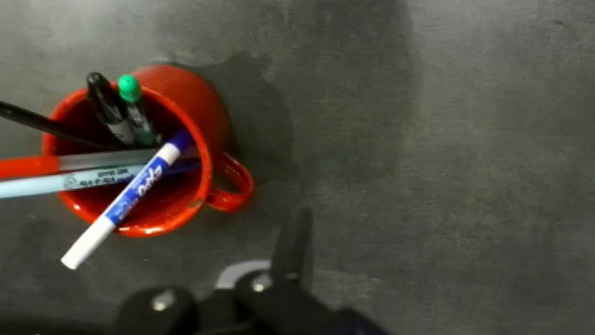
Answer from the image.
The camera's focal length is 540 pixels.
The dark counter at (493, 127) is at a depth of 36.3 cm.
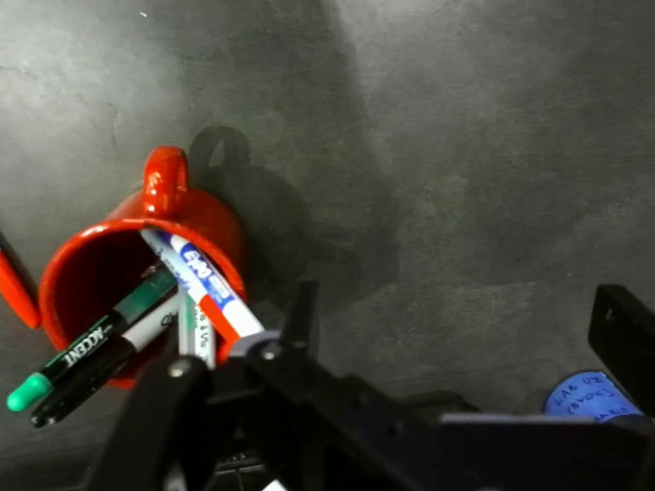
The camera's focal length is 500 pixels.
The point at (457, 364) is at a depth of 36.4 cm.
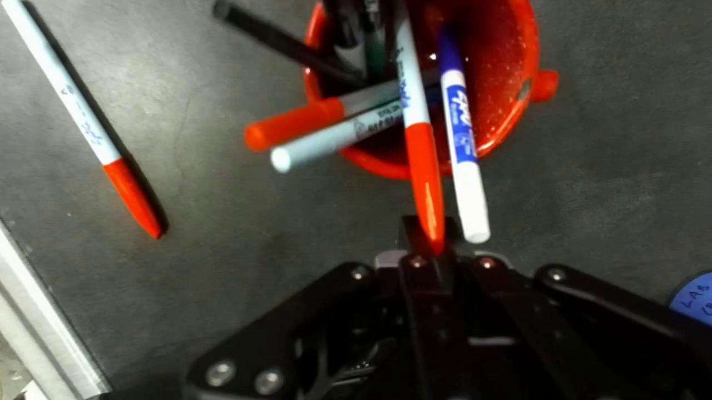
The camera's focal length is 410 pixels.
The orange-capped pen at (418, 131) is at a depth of 15.6 cm.
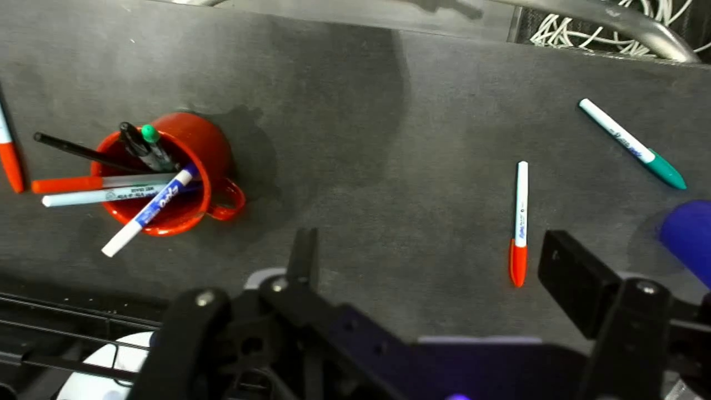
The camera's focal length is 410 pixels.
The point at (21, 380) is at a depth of 32.6 cm.
